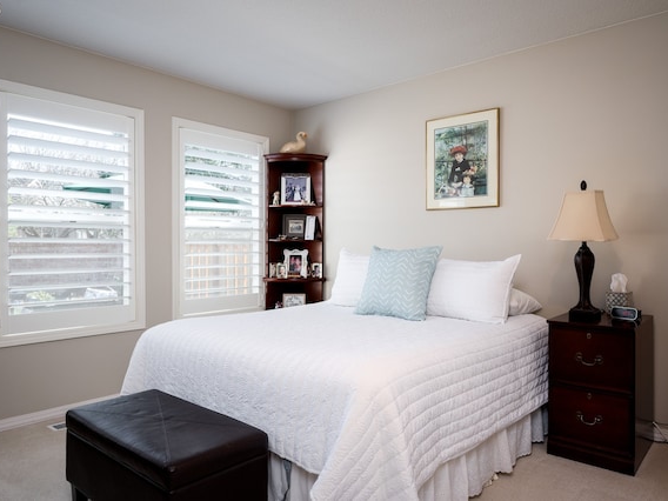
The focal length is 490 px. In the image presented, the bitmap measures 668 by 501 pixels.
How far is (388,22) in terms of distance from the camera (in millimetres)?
2997

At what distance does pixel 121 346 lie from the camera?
143 inches

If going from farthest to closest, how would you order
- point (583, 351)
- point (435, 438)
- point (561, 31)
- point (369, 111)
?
point (369, 111)
point (561, 31)
point (583, 351)
point (435, 438)

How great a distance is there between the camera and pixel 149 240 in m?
3.79

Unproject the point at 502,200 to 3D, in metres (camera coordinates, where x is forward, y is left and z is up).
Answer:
(3.54, -1.20, 0.36)

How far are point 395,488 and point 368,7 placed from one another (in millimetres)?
2460

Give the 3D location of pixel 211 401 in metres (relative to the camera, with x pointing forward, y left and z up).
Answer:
(2.24, 0.56, -0.69)

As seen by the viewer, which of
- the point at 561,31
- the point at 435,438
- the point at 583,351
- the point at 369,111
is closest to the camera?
the point at 435,438

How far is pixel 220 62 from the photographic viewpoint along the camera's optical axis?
364 centimetres

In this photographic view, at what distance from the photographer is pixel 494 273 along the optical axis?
301cm

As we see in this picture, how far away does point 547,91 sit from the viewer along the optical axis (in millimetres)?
3348

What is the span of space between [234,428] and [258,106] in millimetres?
3423

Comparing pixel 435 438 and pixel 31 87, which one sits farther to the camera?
pixel 31 87

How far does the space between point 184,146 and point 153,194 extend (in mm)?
497

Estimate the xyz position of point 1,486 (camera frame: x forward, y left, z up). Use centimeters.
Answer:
(231, 158, -112)

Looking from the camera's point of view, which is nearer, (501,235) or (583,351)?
(583,351)

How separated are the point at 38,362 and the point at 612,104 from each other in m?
4.03

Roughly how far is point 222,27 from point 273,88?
1219 mm

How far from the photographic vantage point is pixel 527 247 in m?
3.43

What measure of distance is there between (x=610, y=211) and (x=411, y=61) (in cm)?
172

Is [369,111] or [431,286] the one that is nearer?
[431,286]

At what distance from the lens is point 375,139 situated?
4.30m

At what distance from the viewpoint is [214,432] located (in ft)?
5.98
